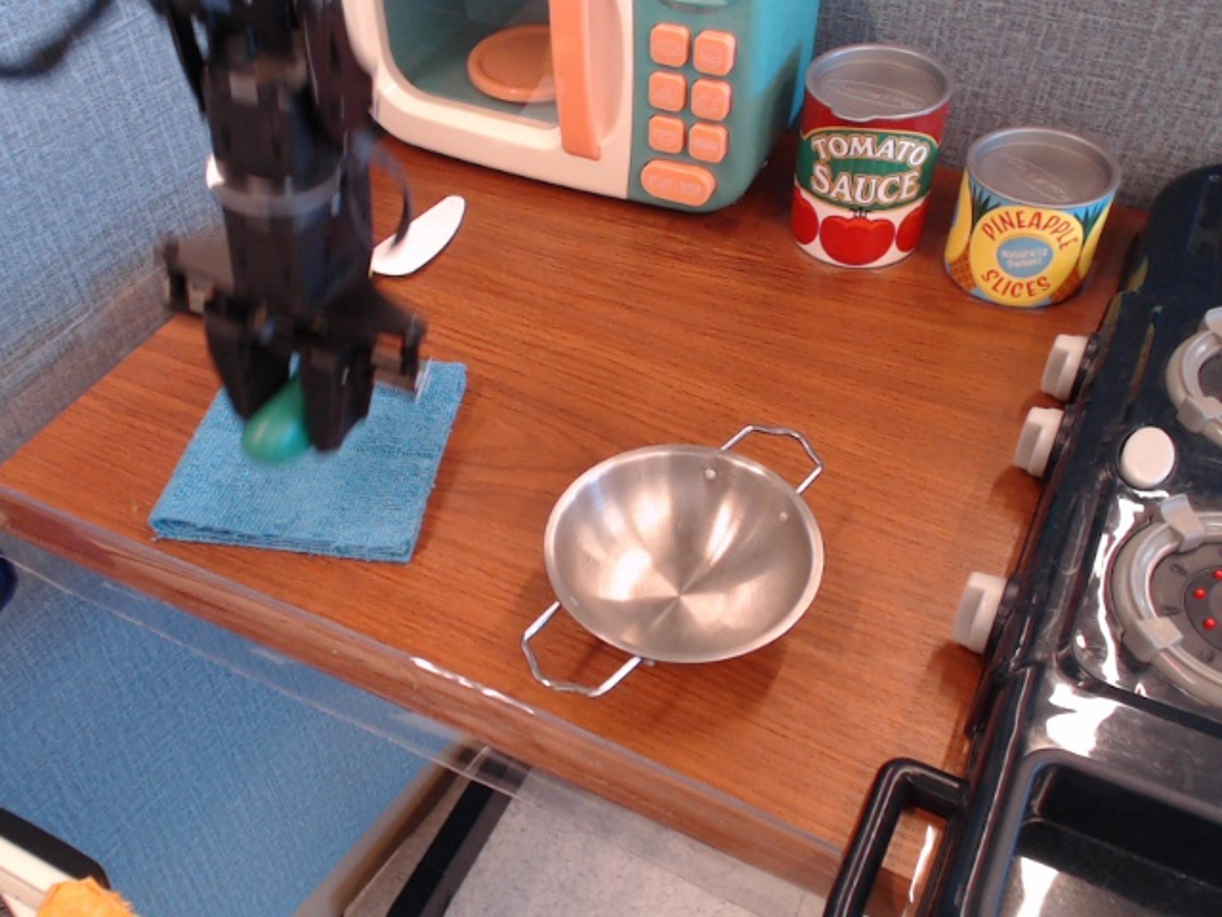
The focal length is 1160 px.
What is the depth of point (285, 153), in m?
0.349
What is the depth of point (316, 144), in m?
0.359
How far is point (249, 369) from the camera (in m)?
0.419
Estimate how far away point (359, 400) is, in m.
0.435
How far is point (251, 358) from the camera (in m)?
0.418
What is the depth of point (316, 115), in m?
0.351
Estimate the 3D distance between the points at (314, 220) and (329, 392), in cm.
6.1
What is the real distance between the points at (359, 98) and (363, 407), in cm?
11.9
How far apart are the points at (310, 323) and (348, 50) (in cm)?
10.1
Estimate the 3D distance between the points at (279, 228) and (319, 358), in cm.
4.8
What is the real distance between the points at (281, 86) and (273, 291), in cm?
7.5
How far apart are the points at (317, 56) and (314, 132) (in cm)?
3.1
